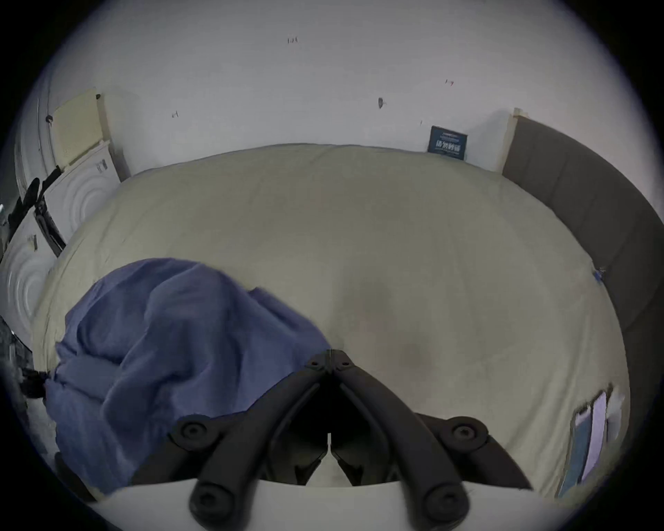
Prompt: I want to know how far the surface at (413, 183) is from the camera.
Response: Around 14.0 inches.

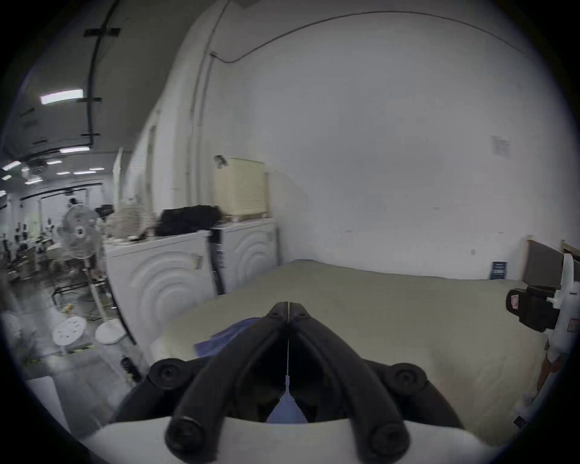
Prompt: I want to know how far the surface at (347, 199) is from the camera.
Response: Around 47.3 inches.

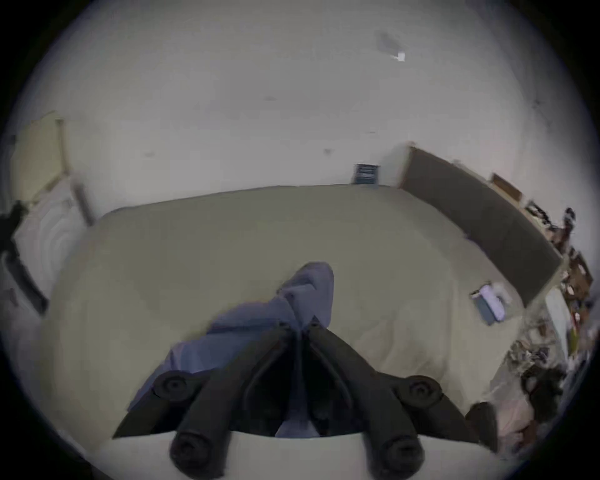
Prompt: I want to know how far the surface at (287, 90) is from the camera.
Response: Around 26.1 inches.

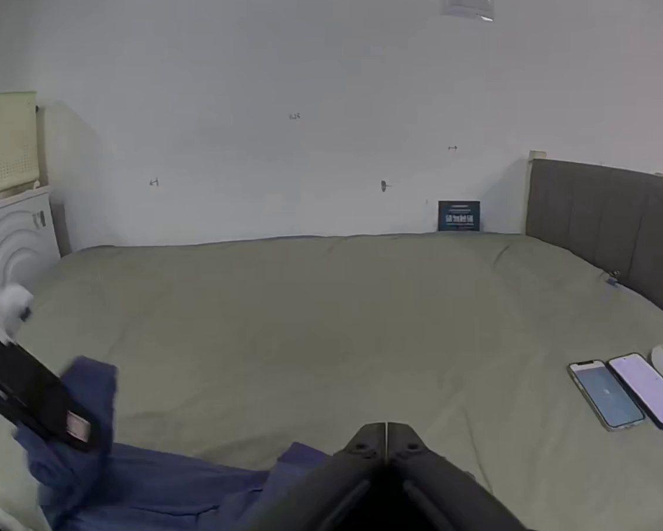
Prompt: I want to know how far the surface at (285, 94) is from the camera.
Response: Around 46.3 inches.

